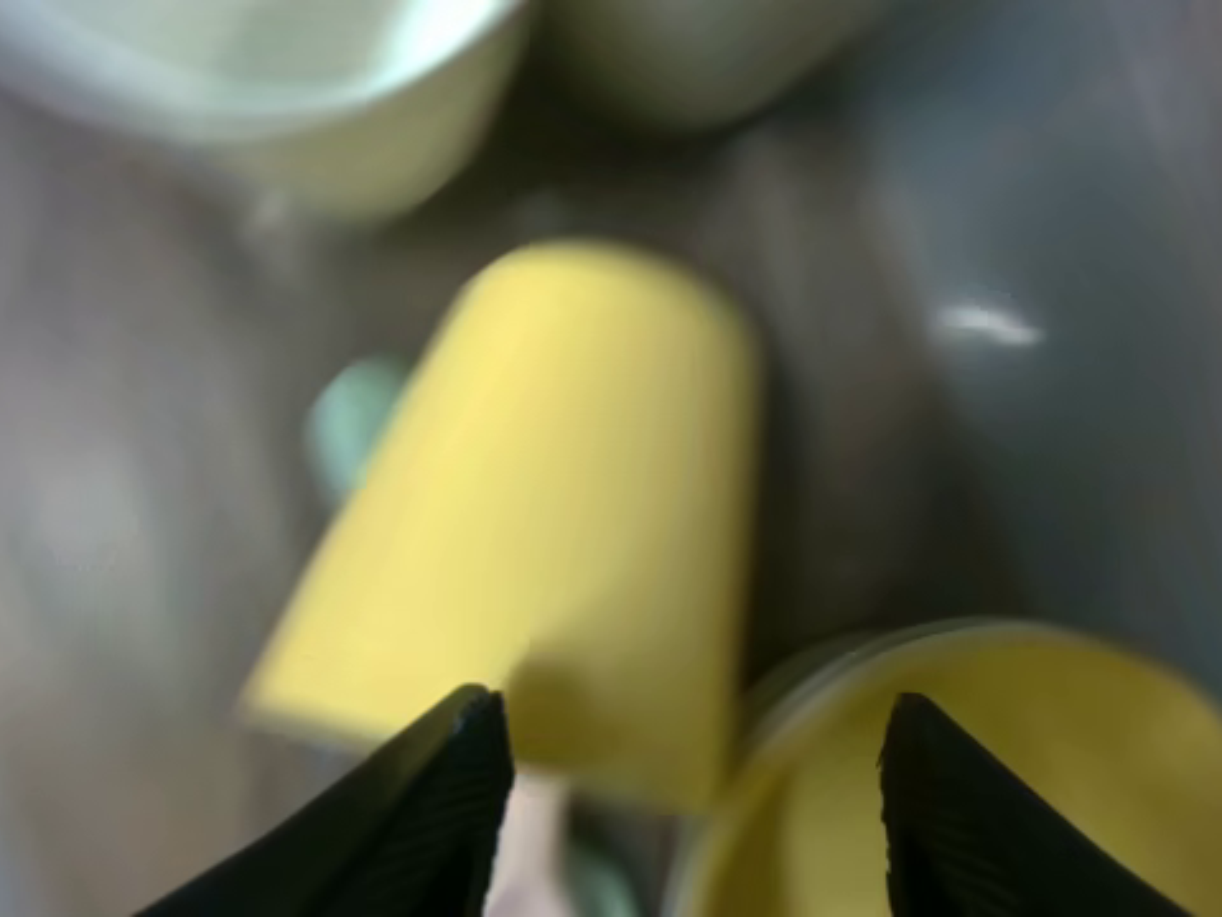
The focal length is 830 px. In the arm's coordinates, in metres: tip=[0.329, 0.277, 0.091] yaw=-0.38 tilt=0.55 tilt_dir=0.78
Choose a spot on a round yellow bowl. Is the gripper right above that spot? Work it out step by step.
Round yellow bowl: pixel (1095, 724)
Going straight down, the gripper lands at: (646, 712)
Error right in the picture ≈ 0.081 m
Error up in the picture ≈ -0.008 m
Picture right, in the arm's axes = (cos(yaw), sin(yaw)) = (cos(-0.38), sin(-0.38)) = (0.929, -0.371)
Picture up, in the arm's axes = (-sin(yaw), cos(yaw)) = (0.371, 0.929)
Move = error right · picture right + error up · picture up = 0.081 · (0.929, -0.371) + (-0.008) · (0.371, 0.929) = (0.072, -0.037) m
New position = tip + move = (0.329, 0.277) + (0.072, -0.037) = (0.401, 0.240) m
Distance to move = √(0.072² + (-0.037)²) = 0.081 m
Lined up (within 0.02 m)? 0.081 ≥ 0.02, so no
